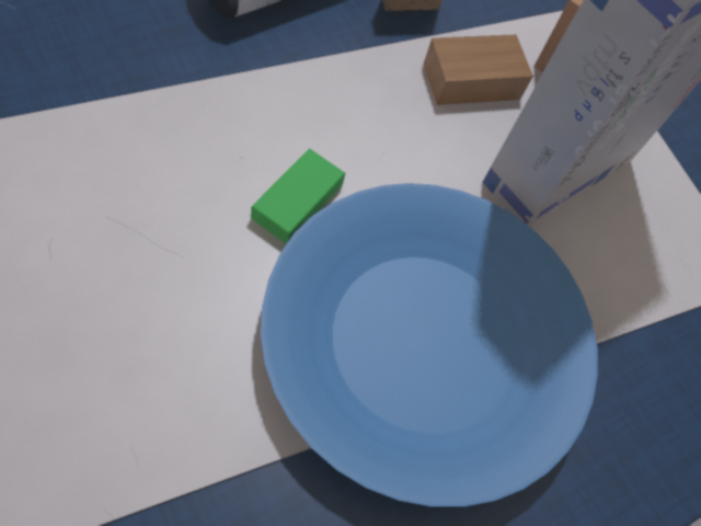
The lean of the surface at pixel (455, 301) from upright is 90°.
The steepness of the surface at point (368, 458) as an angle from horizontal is 30°.
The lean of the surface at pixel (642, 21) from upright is 0°.
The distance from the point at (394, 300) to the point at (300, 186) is 9 centimetres.
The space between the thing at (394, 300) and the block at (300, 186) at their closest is 1 centimetre.
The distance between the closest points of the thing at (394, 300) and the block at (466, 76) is 8 centimetres.
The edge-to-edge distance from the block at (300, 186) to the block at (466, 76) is 9 centimetres.
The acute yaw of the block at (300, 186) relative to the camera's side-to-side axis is 54°.
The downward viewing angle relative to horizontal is 61°.
